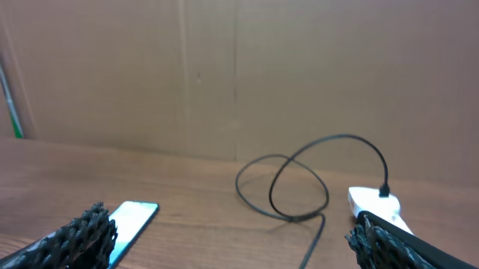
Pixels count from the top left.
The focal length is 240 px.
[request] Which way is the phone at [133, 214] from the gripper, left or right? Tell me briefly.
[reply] Left, that's it.
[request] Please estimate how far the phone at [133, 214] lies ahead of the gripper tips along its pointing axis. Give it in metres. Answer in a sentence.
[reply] That'd be 0.262 meters.
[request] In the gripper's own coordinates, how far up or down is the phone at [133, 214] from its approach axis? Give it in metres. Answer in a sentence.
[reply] The gripper should go 0.242 meters down.
